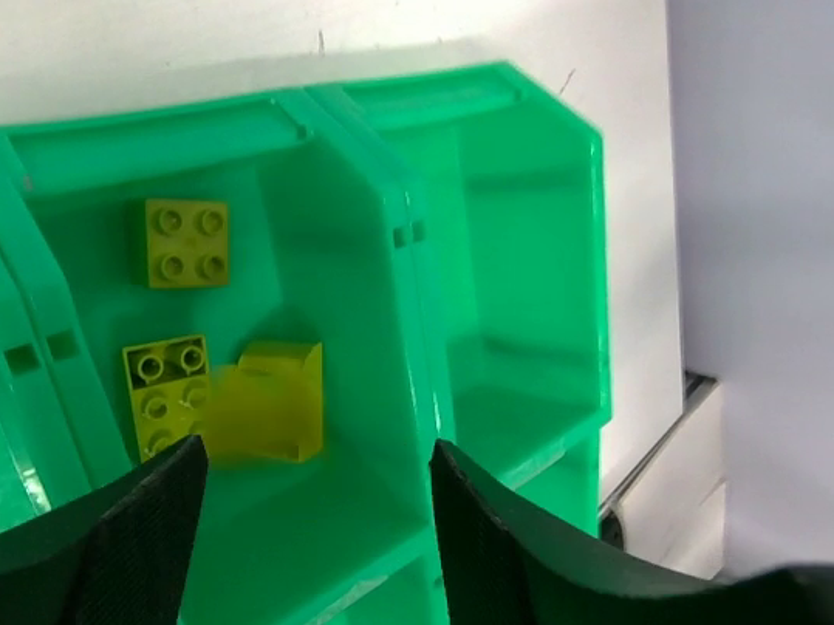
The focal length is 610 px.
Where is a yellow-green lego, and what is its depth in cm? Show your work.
Pixel: (181, 254)
Opposite edges: (182, 200), (182, 288)
Span in pixels = 288 - 200 = 88 px
Actual span ≈ 3.1 cm
Depth = focal length * actual span / span in pixels = 610 * 3.1 / 88 = 21.5 cm
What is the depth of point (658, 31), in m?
0.402
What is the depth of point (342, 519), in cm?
25.3
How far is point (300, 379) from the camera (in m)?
0.248
